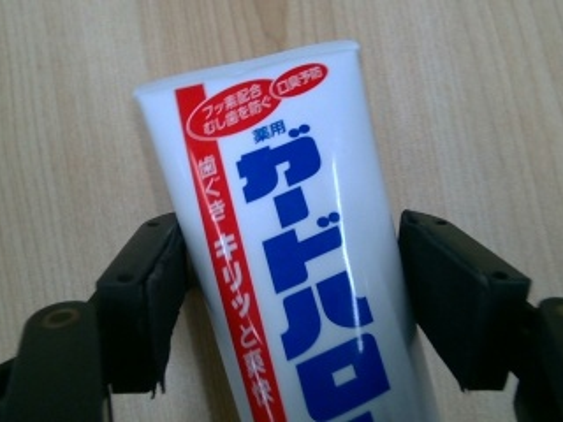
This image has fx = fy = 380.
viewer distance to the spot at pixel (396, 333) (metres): 0.080
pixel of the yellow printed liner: not in this picture
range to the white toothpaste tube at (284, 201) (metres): 0.076
